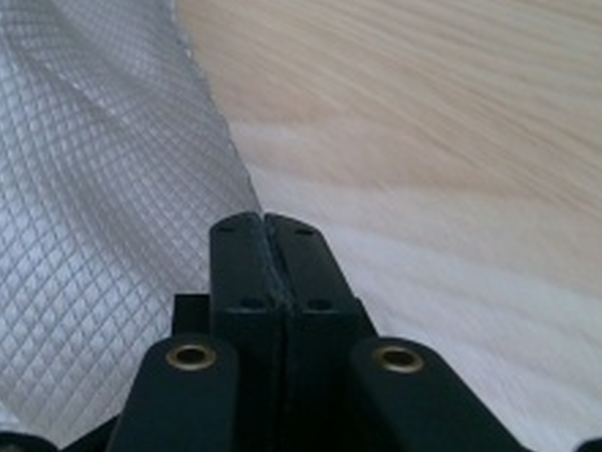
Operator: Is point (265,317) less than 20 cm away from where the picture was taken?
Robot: Yes.
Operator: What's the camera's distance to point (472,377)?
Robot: 13.4 cm.
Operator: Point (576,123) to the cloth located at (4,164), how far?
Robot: 14.5 cm.
